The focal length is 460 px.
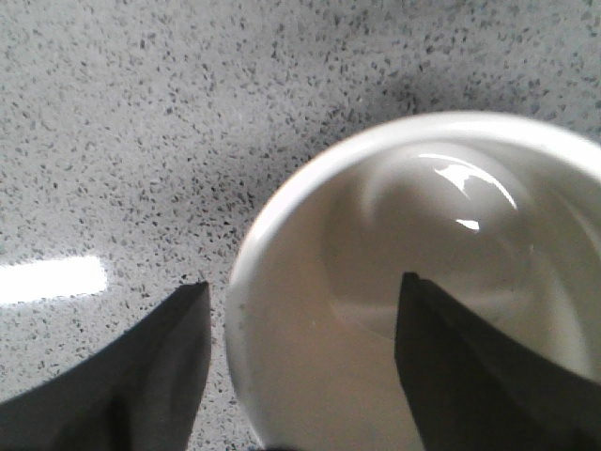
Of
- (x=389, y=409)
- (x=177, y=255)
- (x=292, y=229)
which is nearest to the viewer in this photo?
(x=292, y=229)

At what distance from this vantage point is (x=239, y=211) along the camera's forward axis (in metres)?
0.189

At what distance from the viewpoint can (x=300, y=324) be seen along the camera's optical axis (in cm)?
14.9

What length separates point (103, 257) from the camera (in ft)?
0.667

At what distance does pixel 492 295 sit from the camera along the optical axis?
0.173 meters

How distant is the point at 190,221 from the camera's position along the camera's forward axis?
19.4 cm

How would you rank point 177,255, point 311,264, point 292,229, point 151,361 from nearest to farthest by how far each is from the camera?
point 151,361, point 292,229, point 311,264, point 177,255

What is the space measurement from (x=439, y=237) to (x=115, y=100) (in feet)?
0.464

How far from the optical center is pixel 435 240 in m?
0.174

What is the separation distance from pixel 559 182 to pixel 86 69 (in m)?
0.179

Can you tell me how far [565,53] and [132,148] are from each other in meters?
0.167

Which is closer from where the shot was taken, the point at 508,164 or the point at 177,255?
the point at 508,164

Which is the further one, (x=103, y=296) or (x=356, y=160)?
(x=103, y=296)

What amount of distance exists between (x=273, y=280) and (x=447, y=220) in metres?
0.081

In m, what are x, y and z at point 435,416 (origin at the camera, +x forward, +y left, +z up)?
(0.096, -0.028, -0.044)

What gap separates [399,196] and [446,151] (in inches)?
0.92

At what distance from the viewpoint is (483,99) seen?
0.545 ft

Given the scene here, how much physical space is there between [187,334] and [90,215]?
12.5 centimetres

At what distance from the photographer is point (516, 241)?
0.168m

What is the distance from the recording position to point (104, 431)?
0.067 m

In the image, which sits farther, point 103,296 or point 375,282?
point 103,296

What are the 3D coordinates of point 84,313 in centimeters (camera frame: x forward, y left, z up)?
(20.9, 9.8, -4.9)

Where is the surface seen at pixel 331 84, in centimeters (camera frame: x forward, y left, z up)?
(17.5, -1.1, 4.6)
